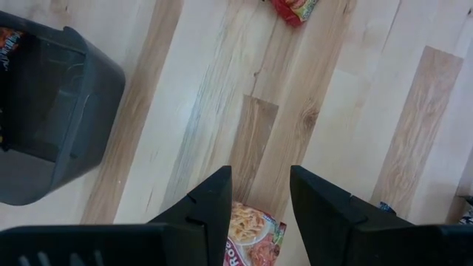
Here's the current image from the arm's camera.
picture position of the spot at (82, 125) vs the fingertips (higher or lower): higher
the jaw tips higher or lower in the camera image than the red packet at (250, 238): higher
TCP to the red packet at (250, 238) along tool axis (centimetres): 8.1
